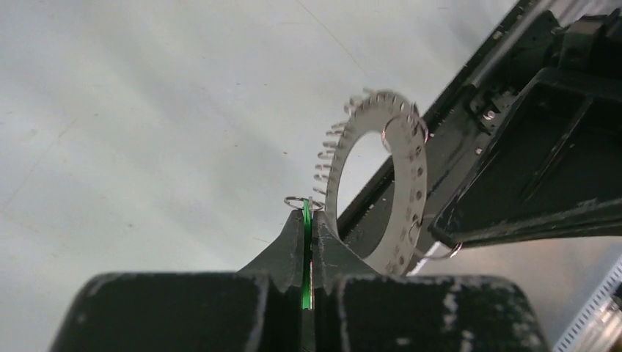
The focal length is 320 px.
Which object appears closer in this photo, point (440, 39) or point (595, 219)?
point (595, 219)

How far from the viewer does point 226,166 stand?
0.39 meters

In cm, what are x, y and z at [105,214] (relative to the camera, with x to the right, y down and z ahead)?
(-23.9, 4.4, 35.9)

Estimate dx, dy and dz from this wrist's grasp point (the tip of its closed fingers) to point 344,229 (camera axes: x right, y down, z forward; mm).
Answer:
(45, 56, 291)

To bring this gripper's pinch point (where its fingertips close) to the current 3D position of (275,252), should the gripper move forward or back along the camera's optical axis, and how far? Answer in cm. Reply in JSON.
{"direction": "back", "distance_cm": 5.8}

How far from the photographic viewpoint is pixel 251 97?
1.269ft

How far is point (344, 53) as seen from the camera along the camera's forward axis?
1.346 ft

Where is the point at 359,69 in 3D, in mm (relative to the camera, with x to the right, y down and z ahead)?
(61, -142, 418)

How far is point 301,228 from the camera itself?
0.11 meters

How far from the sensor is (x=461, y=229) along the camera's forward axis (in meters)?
0.14

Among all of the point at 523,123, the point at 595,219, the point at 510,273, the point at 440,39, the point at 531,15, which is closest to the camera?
the point at 595,219

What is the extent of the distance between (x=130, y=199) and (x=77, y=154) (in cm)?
7.3

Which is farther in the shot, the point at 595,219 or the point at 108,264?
the point at 108,264

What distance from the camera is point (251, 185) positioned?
0.40 meters

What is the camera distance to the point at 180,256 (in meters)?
0.39

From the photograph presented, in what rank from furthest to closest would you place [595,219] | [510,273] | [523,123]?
[510,273]
[523,123]
[595,219]

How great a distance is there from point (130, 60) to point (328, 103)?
0.768 feet

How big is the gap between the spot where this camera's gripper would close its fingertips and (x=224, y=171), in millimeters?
264

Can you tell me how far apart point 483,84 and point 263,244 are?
38.8 cm

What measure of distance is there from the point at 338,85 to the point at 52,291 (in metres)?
0.42

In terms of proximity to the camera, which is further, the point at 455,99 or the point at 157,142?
the point at 455,99

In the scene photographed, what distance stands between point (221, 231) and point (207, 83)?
18.0 cm

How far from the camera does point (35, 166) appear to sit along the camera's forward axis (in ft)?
1.10

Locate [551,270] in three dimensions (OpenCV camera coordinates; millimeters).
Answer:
(422, 166, 554)

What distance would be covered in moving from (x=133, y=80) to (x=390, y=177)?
343 millimetres

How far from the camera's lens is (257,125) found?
0.39m

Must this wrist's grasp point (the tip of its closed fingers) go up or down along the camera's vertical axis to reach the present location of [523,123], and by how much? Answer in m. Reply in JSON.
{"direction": "up", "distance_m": 0.043}
